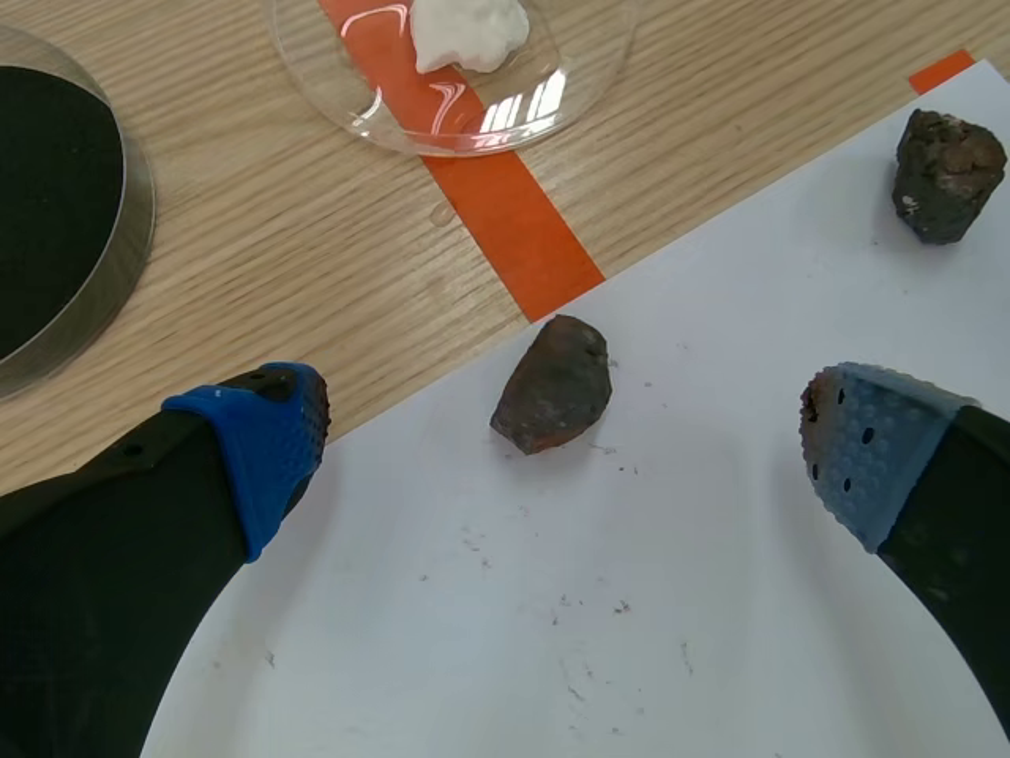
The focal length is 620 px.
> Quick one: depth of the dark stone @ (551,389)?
111 mm.
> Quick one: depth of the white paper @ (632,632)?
120 mm.
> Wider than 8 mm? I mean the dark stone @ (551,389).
Yes.
